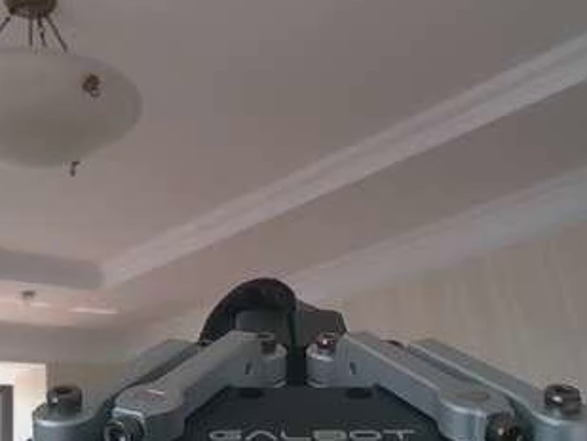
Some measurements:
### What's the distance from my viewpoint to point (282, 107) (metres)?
Estimated at 2.88 meters.

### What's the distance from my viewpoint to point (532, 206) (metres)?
Estimated at 3.81 meters.

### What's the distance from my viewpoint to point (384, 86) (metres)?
Estimated at 2.83 meters.

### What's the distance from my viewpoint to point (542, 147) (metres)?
Estimated at 3.30 meters.

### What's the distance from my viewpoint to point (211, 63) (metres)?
Estimated at 2.50 meters.

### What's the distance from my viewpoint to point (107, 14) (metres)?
Estimated at 2.16 meters.

